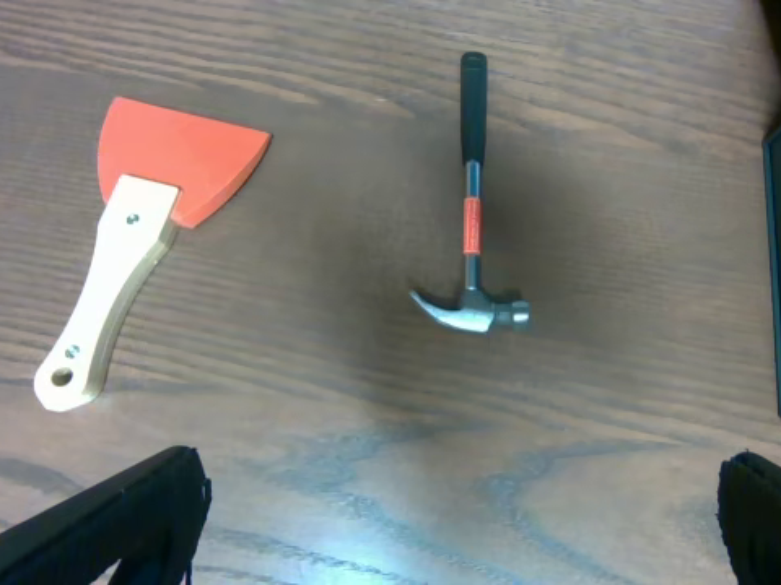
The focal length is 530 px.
If this photo were placed immediately to the left of another photo, would the orange scraper be closer to the join than to this photo's outer edge?

No.

If this photo were cropped to just its right half, would most of the orange scraper survive the crop?

No.

